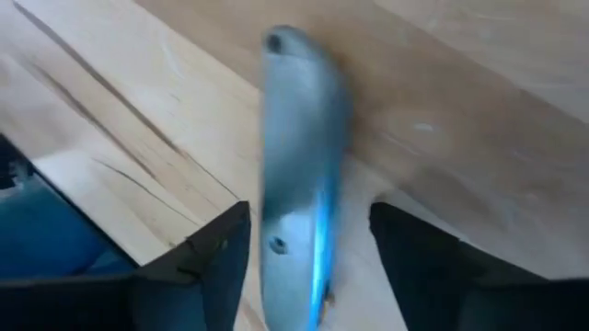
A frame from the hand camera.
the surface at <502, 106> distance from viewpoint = 0.078 m
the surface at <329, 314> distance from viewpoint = 0.148 m
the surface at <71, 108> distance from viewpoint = 0.186 m
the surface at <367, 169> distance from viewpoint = 0.105 m
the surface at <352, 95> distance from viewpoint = 0.096 m
